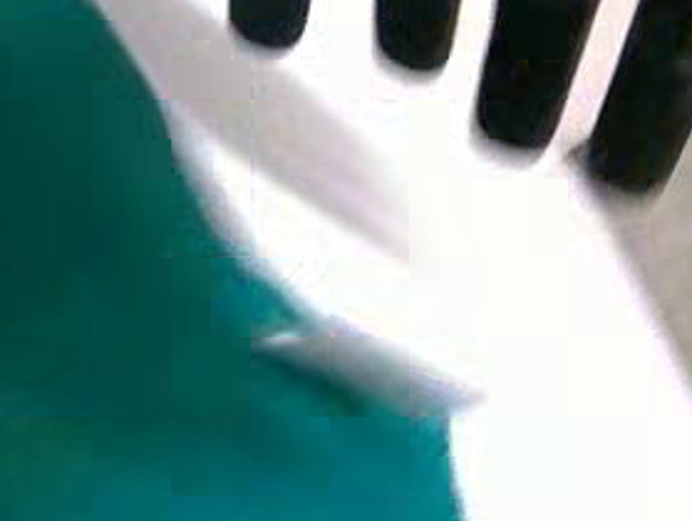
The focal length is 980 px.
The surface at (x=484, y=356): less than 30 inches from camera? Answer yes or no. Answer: yes
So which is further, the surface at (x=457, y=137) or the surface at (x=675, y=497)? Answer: surface at (x=457, y=137)
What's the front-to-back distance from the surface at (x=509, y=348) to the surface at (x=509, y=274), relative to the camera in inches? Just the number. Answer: 2.8
